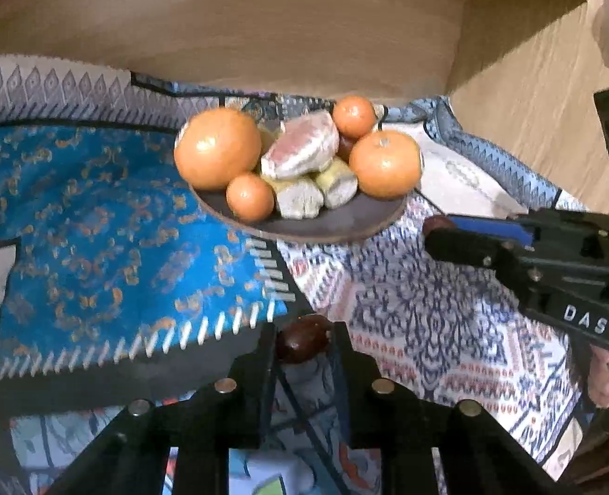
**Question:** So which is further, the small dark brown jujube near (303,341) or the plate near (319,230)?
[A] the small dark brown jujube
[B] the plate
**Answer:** B

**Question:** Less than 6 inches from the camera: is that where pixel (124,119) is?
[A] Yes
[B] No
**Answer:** B

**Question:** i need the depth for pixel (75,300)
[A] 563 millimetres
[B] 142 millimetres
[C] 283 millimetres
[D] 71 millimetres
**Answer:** B

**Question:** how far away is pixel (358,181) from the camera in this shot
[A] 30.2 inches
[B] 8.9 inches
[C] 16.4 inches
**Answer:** B

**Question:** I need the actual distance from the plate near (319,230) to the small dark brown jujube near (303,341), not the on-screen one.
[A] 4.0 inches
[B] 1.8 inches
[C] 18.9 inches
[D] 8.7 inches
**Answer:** A

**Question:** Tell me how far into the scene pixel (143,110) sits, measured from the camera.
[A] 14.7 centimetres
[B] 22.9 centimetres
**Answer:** B

